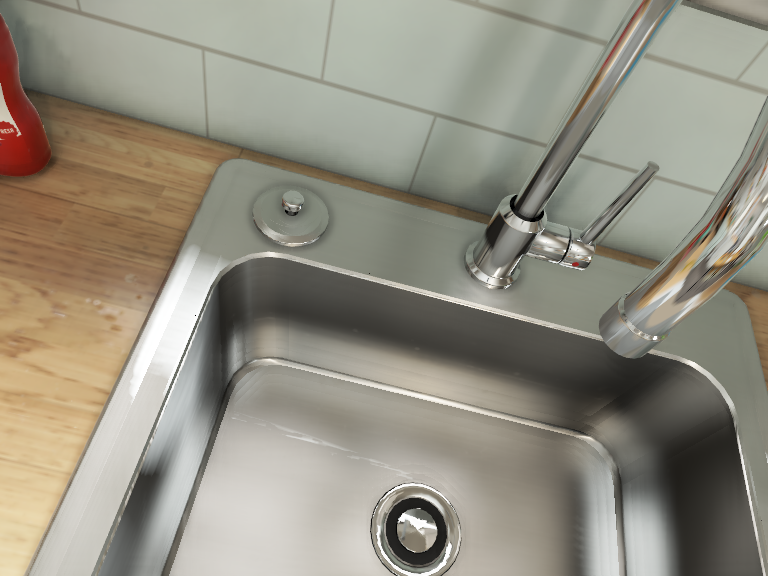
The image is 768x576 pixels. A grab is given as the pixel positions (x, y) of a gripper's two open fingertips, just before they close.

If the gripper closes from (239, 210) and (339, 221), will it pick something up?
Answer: Yes

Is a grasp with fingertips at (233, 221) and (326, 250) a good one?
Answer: No

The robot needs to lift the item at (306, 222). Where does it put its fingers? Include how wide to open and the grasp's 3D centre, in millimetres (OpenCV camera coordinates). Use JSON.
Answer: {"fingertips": [[239, 210], [339, 222]], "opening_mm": 89, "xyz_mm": [-84, -64, 527]}

